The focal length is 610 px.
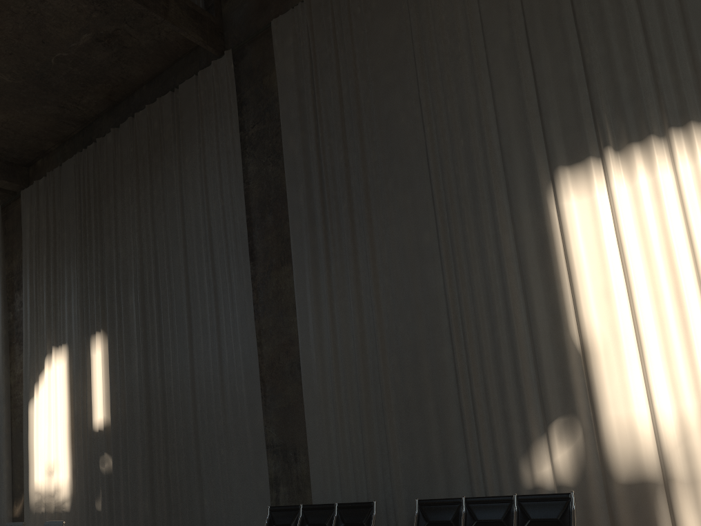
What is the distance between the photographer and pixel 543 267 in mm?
7190

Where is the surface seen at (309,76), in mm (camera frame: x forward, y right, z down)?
(10007, -646, -2898)

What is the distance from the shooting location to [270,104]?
35.3 ft

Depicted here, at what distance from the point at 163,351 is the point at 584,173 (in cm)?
787

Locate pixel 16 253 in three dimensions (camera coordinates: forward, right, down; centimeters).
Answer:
(1559, -849, -22)

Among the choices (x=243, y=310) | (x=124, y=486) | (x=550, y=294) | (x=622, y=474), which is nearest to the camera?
(x=622, y=474)

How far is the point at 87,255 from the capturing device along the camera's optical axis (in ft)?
43.2

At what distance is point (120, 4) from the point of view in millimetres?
11062

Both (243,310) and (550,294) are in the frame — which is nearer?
(550,294)

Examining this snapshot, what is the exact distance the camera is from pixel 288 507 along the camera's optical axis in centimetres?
783

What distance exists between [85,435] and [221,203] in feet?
19.0

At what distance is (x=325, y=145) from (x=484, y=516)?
5.91 meters

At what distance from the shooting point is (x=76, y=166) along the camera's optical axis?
14069 millimetres

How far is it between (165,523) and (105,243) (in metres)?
5.92

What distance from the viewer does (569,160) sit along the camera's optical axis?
7264 mm

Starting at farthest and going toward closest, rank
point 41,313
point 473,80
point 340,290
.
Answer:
point 41,313, point 340,290, point 473,80

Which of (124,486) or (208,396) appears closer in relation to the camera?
(208,396)

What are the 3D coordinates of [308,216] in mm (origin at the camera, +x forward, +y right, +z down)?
(9554, -656, -705)

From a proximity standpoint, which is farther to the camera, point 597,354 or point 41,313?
point 41,313

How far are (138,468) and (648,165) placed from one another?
9733 millimetres

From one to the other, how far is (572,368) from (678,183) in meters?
2.21

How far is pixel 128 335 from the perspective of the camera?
38.9ft

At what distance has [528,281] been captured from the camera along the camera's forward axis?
7205mm
